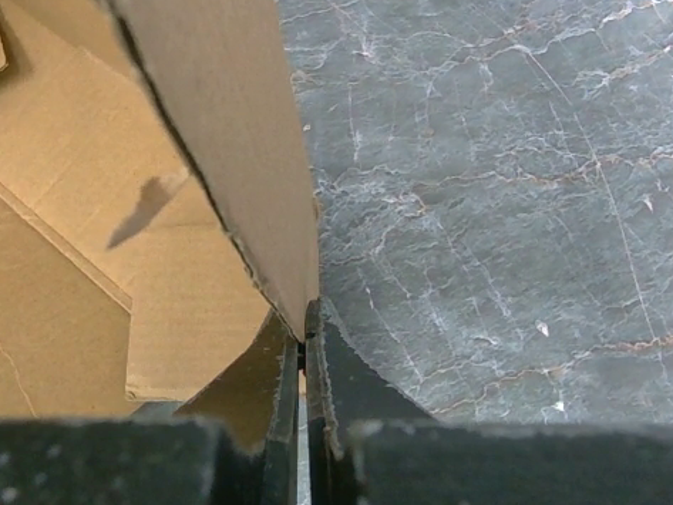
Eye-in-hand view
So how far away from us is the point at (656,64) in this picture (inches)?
It's 8.9 in away.
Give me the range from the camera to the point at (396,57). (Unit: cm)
It's 23.6 cm away.
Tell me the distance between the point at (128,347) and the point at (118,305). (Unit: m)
approx 0.023 m
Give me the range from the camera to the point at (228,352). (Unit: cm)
Its depth is about 18.5 cm.
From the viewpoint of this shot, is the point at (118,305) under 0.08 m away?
Nope
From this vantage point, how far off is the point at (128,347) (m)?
About 0.186 m.
